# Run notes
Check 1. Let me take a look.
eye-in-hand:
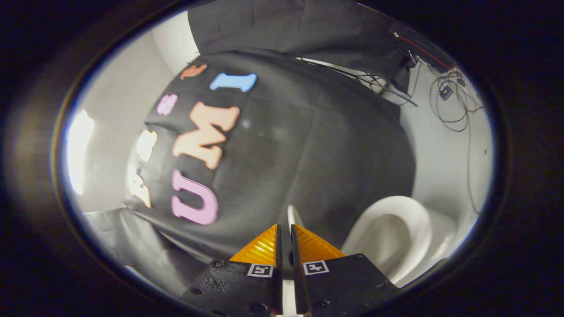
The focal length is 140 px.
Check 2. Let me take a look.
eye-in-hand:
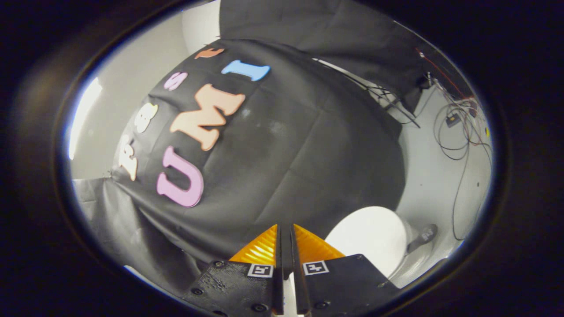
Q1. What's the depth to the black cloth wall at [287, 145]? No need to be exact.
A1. approx. 58 cm

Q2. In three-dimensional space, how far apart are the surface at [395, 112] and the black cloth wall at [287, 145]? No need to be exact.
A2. approx. 108 cm

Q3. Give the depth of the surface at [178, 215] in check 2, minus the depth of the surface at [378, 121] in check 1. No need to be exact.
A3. -12 cm

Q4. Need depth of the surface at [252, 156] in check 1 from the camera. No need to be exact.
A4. approx. 58 cm

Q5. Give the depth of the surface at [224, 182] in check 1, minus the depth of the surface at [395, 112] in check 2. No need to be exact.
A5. -32 cm

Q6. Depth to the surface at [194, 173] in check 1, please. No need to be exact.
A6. approx. 58 cm

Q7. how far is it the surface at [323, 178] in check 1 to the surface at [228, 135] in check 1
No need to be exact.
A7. approx. 47 cm

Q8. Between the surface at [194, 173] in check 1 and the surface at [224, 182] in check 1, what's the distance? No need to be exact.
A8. approx. 18 cm

